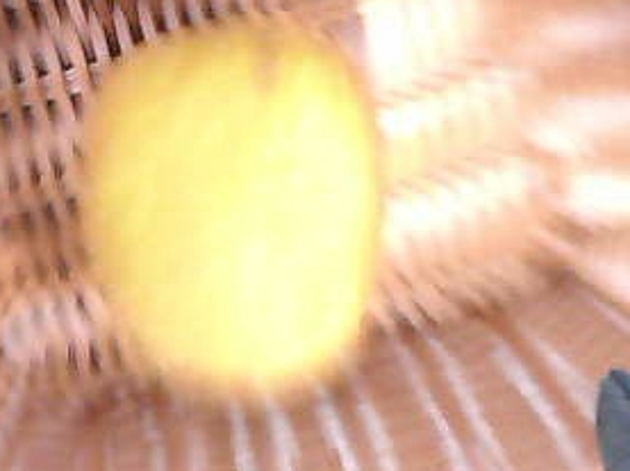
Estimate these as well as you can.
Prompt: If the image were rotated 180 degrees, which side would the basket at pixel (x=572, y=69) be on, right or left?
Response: left

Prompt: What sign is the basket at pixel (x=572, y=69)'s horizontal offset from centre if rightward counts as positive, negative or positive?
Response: positive

